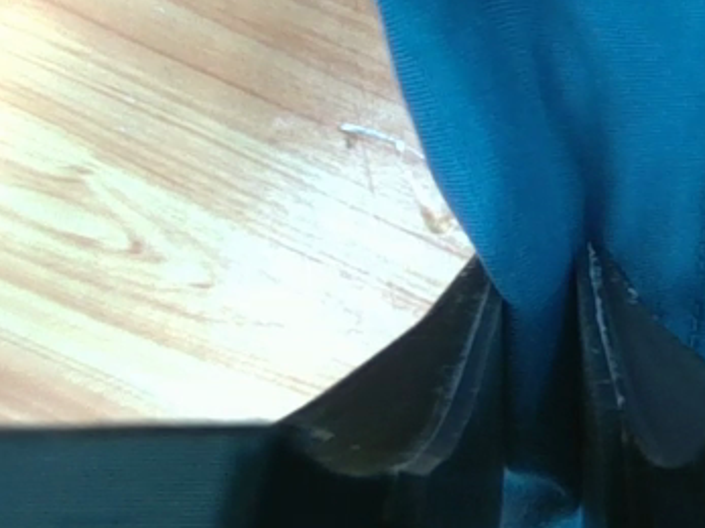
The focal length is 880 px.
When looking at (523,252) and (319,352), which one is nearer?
(523,252)

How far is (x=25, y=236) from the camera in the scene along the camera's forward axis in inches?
7.45

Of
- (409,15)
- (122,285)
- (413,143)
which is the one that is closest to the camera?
(409,15)

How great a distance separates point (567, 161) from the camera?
143 mm

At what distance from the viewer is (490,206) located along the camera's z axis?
0.136m

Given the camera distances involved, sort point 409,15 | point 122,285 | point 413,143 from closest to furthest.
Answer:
1. point 409,15
2. point 413,143
3. point 122,285

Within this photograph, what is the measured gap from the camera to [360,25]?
6.40 inches

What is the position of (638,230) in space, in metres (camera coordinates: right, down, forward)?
(0.049, -0.005, 0.144)

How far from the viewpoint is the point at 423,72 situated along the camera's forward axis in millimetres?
137

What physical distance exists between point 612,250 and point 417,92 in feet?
0.141

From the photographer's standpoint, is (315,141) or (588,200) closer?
(588,200)

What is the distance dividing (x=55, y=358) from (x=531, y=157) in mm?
107

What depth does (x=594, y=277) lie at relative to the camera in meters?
0.125

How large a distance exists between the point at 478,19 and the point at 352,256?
0.055 m

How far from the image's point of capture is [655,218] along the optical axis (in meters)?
0.143

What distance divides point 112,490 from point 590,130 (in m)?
0.119

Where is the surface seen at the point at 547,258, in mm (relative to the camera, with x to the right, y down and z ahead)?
(32, -1, 140)

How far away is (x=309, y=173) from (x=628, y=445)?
11.1 cm

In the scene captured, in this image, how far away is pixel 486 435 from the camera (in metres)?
0.105

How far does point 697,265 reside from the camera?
0.143 meters

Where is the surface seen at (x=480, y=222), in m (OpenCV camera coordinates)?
(0.020, -0.006, 0.136)

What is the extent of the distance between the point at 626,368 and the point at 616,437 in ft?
0.067

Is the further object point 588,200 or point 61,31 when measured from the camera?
point 61,31
